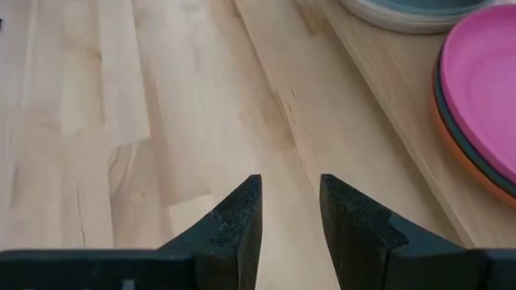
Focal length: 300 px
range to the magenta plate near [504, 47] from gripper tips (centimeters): 27.2
